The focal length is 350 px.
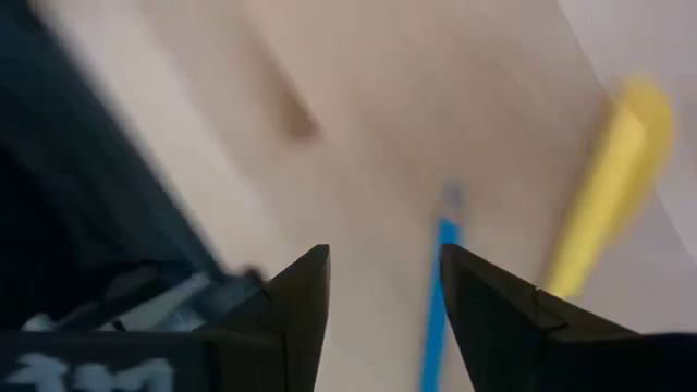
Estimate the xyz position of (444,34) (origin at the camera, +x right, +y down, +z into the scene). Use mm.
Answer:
(34, -58, 124)

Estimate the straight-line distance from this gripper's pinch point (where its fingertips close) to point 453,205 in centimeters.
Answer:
4.9

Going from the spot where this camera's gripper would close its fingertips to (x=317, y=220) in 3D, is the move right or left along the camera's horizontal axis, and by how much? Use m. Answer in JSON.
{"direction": "left", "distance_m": 0.026}

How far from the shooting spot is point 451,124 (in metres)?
0.133

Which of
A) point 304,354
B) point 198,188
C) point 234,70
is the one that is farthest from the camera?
point 198,188

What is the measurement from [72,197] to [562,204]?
264 mm

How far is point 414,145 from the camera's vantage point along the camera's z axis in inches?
5.53

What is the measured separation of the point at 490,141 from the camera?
5.15 inches

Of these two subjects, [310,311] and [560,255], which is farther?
[560,255]

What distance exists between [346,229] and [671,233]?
4.78 inches

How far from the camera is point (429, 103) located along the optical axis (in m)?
0.133

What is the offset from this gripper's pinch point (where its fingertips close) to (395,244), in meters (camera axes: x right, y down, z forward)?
(0.010, 0.002, 0.049)

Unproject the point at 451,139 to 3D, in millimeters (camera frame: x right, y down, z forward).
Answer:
(39, -22, 135)

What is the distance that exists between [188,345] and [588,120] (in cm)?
13.5

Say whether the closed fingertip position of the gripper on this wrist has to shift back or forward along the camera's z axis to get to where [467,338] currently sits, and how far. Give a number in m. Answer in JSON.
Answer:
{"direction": "back", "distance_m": 0.024}

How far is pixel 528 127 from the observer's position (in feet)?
0.411

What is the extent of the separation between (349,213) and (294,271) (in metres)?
0.079

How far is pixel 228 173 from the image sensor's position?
173 millimetres

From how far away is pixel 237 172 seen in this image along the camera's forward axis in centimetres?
17.1

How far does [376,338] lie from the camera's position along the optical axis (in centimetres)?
17.9

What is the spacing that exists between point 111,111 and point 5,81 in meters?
0.072

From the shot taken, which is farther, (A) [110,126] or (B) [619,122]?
(A) [110,126]

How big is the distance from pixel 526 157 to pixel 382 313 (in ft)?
0.318

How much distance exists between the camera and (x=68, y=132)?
198 millimetres

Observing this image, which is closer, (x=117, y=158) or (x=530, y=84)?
(x=530, y=84)

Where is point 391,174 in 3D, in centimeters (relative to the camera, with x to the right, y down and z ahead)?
(1.7, -1.0, 14.7)

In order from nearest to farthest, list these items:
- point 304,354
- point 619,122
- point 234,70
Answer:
point 304,354, point 619,122, point 234,70
